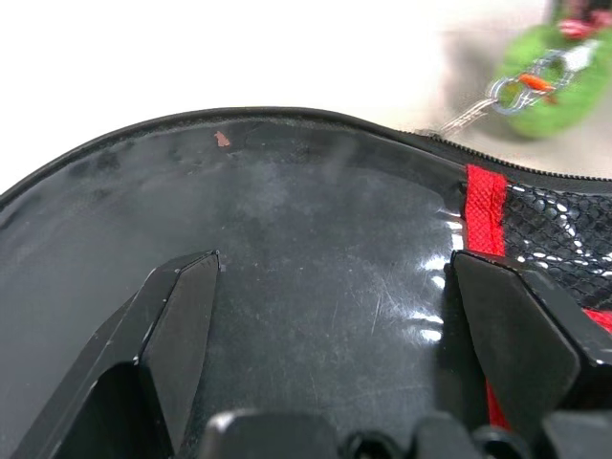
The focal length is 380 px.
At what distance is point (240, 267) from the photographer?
0.11 m

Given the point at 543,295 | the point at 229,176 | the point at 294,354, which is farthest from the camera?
the point at 229,176

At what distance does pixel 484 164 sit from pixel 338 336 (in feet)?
0.23

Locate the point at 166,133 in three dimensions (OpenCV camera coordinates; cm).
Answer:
(-4.9, -3.5, 13.4)

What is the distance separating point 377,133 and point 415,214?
0.104ft

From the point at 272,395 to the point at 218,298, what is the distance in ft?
0.10

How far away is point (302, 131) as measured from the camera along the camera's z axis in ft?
0.43

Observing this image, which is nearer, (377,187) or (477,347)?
(477,347)

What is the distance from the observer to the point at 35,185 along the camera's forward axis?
0.12m

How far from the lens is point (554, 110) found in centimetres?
13.4

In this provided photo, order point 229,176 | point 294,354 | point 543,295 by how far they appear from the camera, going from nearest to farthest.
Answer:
1. point 543,295
2. point 294,354
3. point 229,176

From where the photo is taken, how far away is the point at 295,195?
0.12 m

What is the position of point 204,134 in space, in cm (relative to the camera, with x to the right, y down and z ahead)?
(-3.6, -3.5, 13.3)

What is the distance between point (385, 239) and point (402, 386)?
0.04 meters

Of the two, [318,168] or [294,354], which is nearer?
[294,354]

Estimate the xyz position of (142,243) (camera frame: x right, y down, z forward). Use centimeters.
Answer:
(-4.9, 0.4, 11.4)

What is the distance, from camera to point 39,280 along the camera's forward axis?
0.10m

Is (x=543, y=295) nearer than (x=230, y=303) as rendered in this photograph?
Yes

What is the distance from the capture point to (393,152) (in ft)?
0.41

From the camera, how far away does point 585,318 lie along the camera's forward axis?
6.4 centimetres

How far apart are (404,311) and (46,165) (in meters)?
0.12

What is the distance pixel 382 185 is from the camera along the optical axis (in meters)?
0.12

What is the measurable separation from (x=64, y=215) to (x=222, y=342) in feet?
0.22
